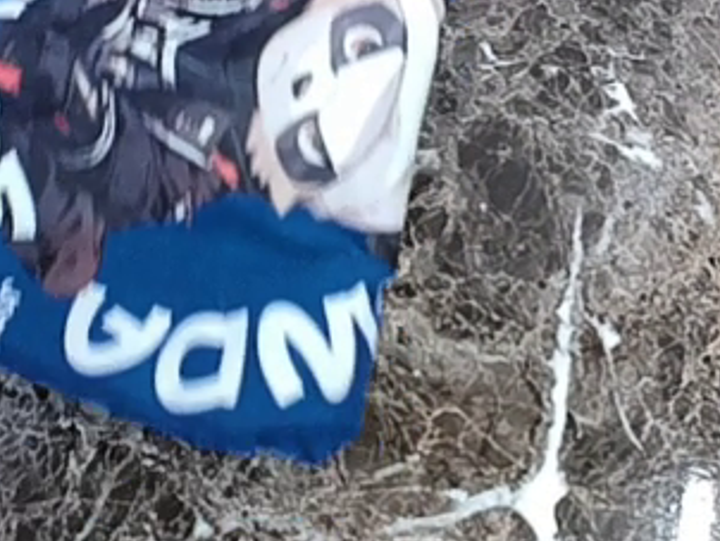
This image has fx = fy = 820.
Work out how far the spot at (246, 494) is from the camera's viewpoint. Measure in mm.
221

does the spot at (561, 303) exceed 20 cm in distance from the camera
yep

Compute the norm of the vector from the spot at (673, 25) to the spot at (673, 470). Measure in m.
0.197

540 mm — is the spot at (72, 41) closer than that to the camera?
yep

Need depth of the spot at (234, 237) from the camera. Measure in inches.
9.2

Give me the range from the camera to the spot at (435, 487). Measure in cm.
22.1

